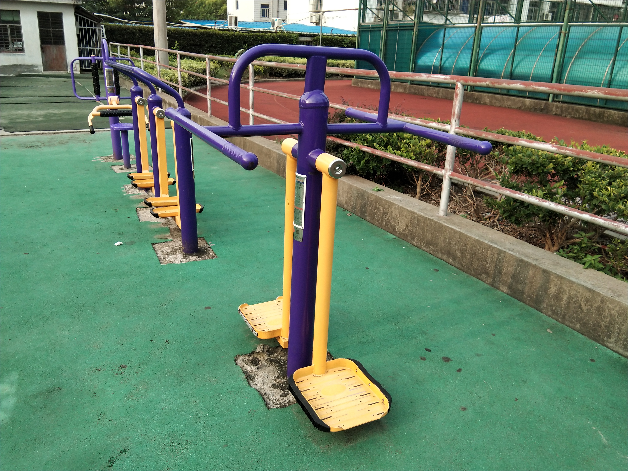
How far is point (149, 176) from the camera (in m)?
5.42
